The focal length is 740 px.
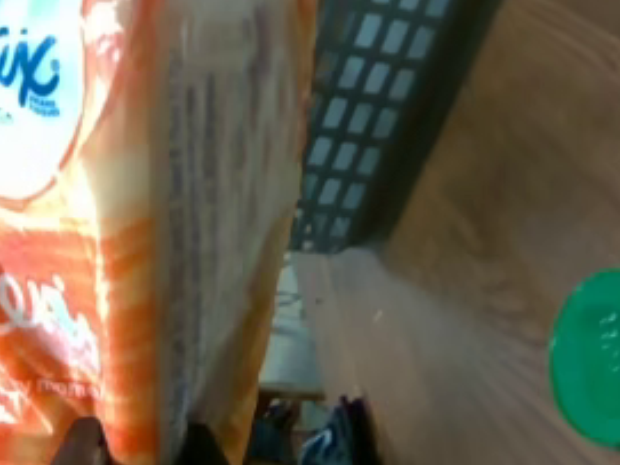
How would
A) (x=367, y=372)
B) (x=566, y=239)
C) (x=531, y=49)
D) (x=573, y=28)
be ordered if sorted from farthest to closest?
1. (x=367, y=372)
2. (x=531, y=49)
3. (x=573, y=28)
4. (x=566, y=239)

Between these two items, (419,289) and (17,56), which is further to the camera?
(419,289)

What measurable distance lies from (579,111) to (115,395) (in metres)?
0.451

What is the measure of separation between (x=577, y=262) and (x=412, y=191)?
0.224 m

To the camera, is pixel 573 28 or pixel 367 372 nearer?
pixel 573 28

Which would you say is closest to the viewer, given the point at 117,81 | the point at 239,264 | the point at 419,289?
the point at 117,81

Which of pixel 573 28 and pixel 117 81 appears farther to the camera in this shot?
pixel 573 28

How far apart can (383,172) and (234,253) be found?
0.595 metres

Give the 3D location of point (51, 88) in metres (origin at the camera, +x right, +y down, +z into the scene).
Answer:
(-0.026, -0.014, 0.070)

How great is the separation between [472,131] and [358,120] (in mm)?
94

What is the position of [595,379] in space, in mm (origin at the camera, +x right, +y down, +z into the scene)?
(101, 53, 299)

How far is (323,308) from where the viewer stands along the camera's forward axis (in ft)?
2.588

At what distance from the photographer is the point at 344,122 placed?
0.636m

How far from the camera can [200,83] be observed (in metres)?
0.075

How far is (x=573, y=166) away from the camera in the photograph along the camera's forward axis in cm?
47.6

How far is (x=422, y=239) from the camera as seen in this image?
63.0 centimetres

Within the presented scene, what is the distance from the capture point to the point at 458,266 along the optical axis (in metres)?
0.569

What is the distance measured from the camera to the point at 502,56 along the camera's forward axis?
578 mm

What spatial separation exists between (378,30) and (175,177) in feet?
1.802

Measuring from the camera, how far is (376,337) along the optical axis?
0.665m

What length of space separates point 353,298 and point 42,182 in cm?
65.9

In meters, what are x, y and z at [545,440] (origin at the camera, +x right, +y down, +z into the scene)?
(0.125, 0.113, 0.445)

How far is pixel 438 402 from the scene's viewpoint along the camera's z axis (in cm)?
55.2
